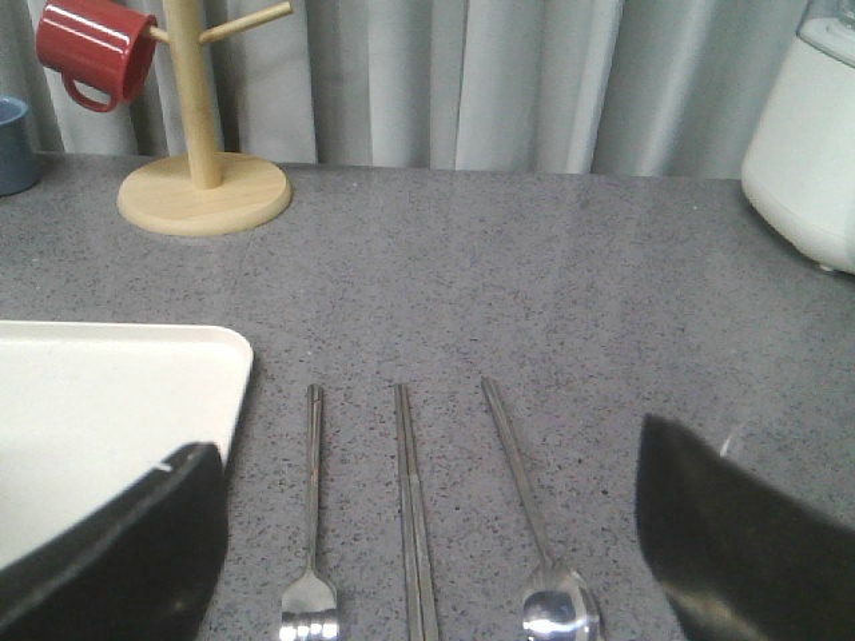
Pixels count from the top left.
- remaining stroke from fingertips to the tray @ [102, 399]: 248mm
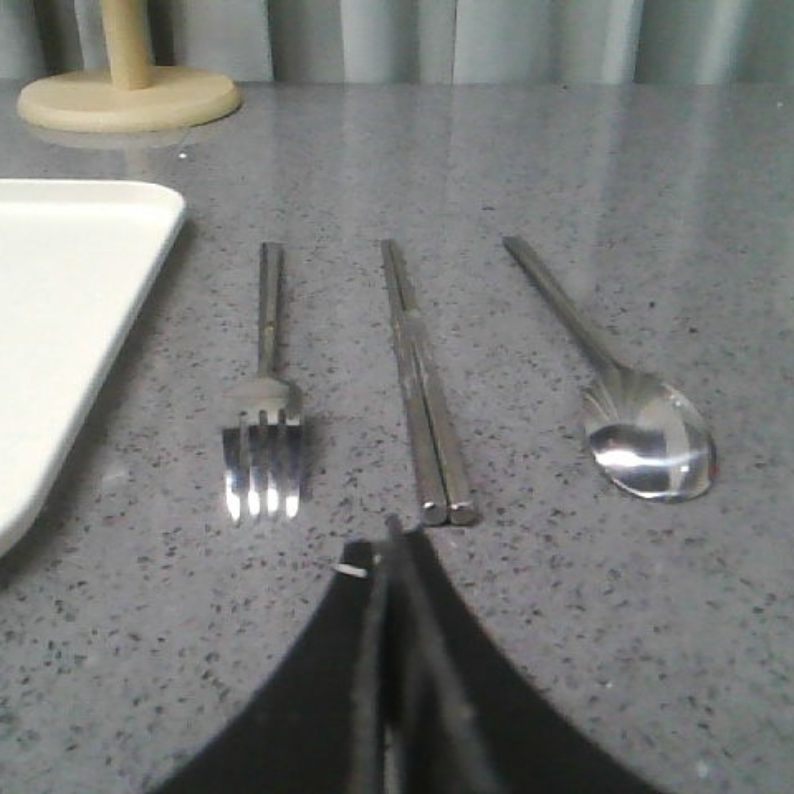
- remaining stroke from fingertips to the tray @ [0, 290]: 217mm
